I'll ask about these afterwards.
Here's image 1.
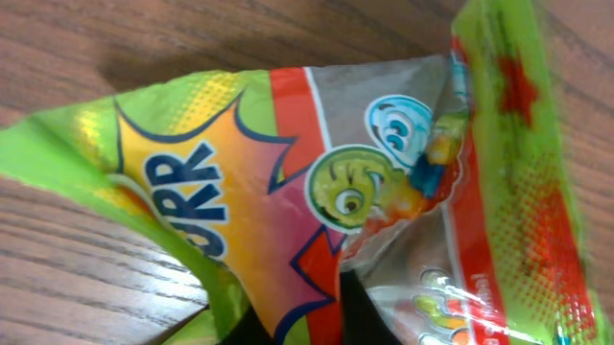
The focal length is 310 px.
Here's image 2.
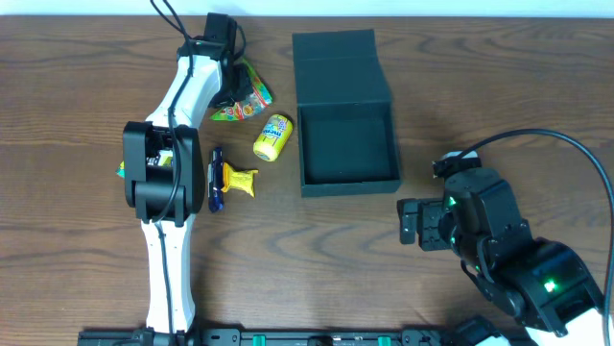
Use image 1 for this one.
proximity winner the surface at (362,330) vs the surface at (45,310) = surface at (362,330)
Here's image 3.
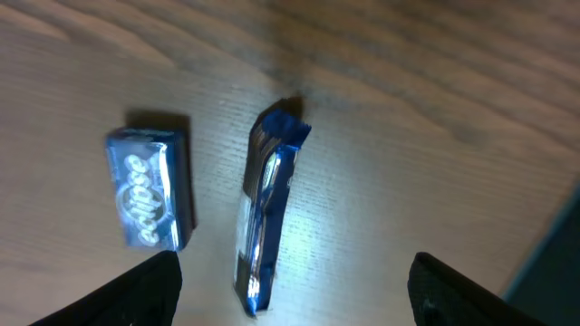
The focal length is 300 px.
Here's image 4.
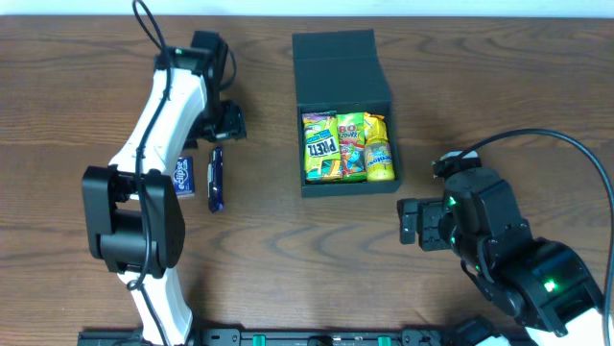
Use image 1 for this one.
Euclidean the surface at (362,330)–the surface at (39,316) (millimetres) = 102
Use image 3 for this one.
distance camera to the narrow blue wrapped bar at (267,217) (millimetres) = 169
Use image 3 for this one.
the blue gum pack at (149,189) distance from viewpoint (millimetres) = 169
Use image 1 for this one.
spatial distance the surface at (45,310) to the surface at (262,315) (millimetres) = 80
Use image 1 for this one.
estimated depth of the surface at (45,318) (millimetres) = 96
